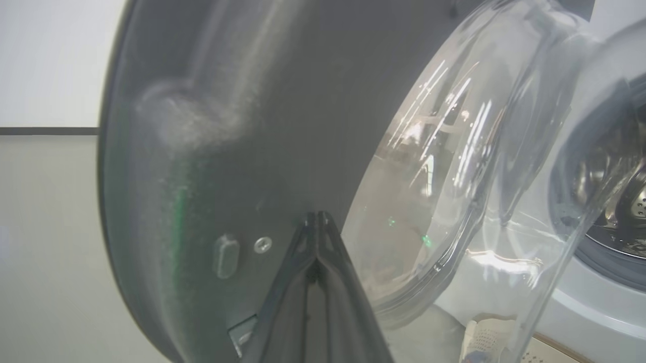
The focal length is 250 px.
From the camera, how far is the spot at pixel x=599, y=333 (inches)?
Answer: 15.0
